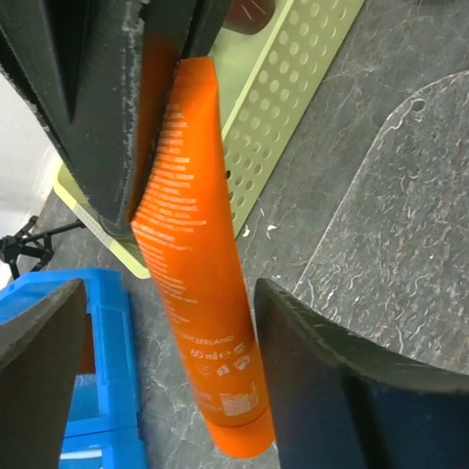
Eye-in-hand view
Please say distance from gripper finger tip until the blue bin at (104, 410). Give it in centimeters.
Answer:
27.0 cm
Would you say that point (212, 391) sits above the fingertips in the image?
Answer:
no
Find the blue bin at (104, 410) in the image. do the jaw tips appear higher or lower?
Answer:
higher
